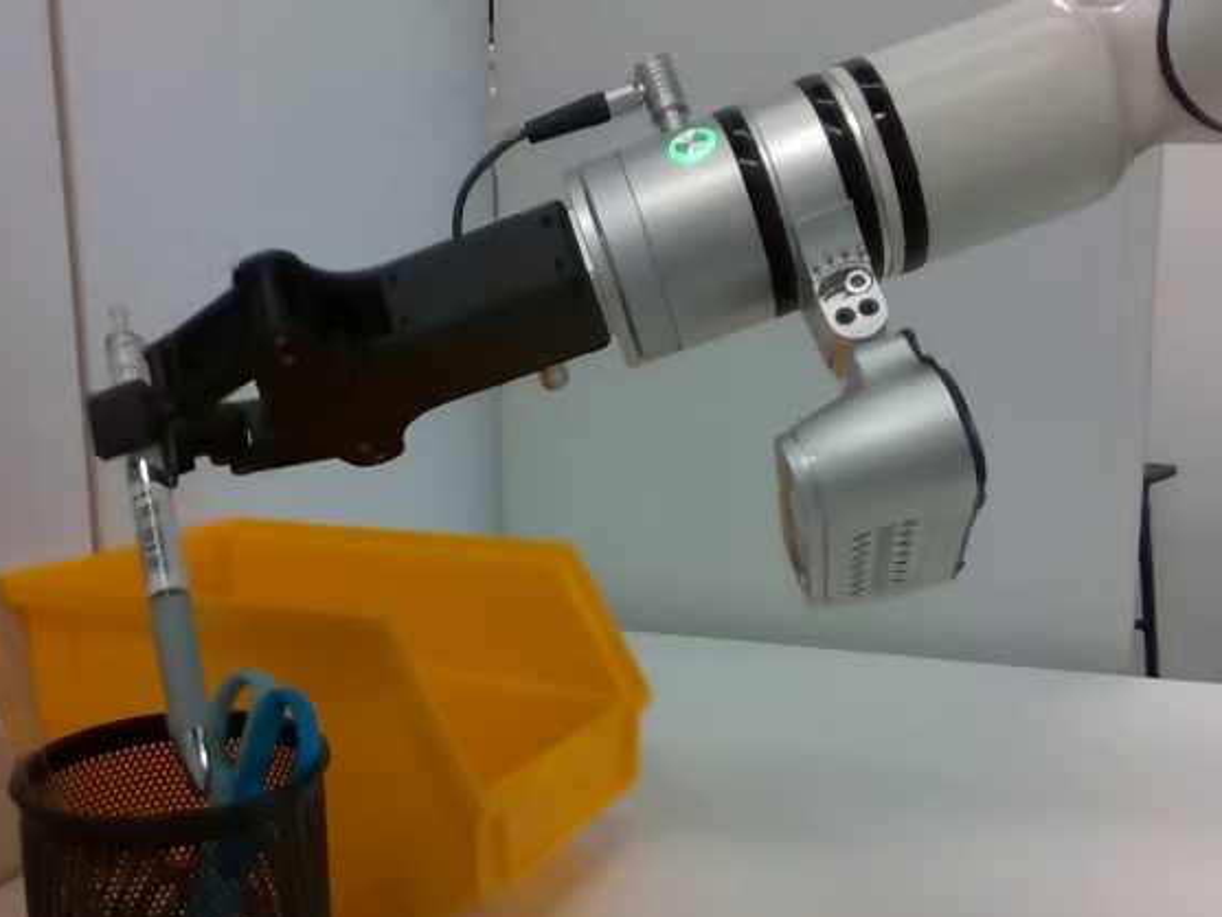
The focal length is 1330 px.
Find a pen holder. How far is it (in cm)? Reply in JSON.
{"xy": [161, 889], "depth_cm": 32.9}
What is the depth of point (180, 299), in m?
0.604
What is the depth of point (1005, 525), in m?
0.802
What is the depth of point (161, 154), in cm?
58.5
